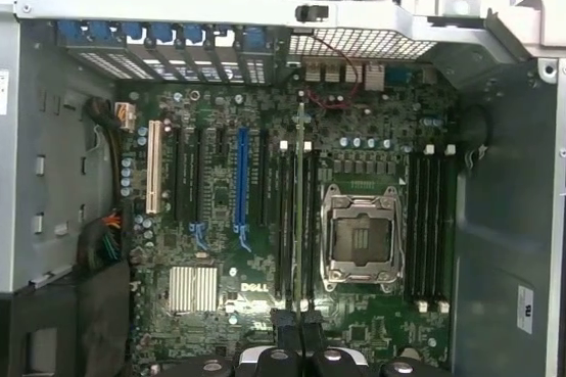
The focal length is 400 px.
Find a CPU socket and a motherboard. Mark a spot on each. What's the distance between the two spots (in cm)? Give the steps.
CPU socket: pixel (361, 239), depth ≈ 38.6 cm
Motherboard: pixel (279, 199), depth ≈ 38.3 cm
Gap across the image ≈ 8.7 cm
Depth gap = 38.6 - 38.3 = 0.3 cm
Distance = √(gap across the image² + depth gap²) = √(8.7² + 0.3²) = 8.7 cm
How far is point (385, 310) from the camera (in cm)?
38.9
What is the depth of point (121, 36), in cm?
27.4
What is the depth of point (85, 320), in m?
0.281
